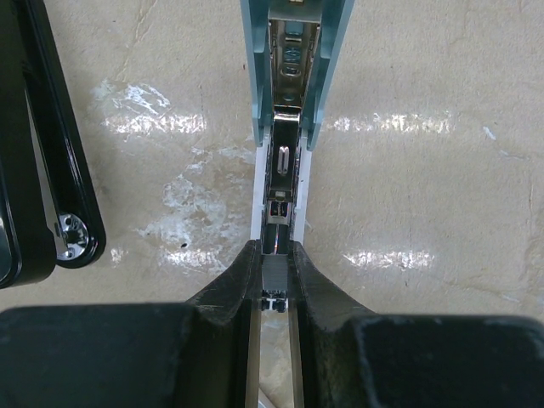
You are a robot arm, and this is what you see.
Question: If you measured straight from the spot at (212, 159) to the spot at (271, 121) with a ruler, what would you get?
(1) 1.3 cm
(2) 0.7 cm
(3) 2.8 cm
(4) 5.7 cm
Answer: 4

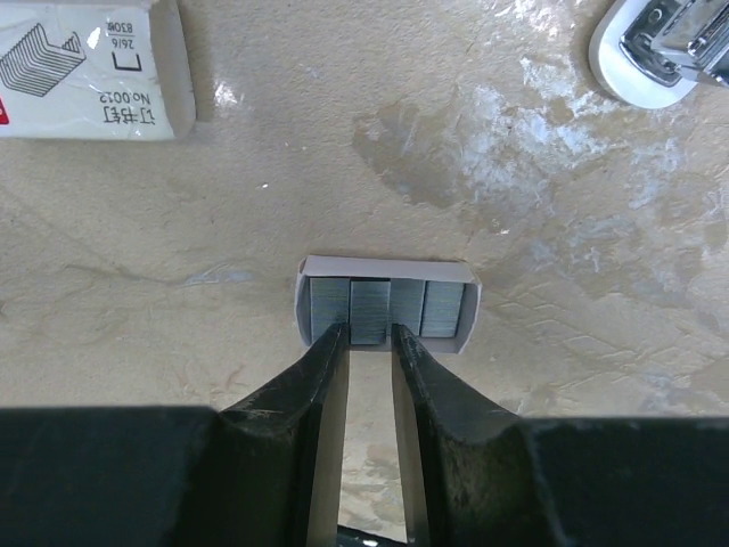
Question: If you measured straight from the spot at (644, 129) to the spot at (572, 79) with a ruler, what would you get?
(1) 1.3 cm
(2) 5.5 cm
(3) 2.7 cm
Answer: 3

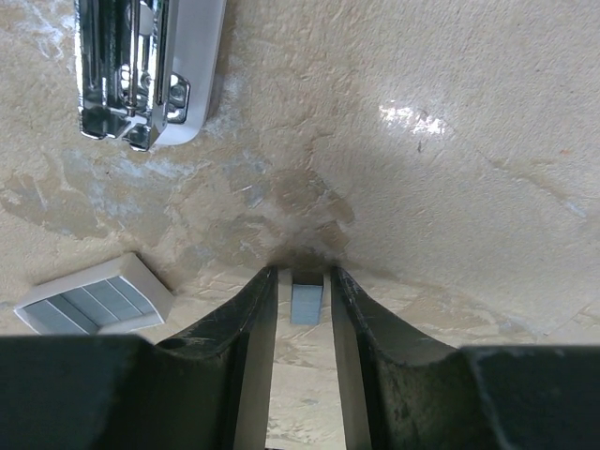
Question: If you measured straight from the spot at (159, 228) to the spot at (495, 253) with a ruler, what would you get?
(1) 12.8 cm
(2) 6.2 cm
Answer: 1

